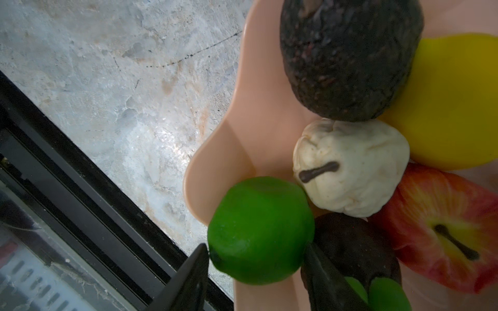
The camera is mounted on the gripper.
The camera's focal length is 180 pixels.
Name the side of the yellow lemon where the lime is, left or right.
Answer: left
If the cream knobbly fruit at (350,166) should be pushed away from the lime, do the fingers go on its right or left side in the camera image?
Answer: left
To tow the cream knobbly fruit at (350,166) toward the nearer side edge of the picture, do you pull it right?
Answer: yes
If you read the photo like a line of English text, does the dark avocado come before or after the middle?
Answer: after
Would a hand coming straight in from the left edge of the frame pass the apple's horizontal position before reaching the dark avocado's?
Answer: no
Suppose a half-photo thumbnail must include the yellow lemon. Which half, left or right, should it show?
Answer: right
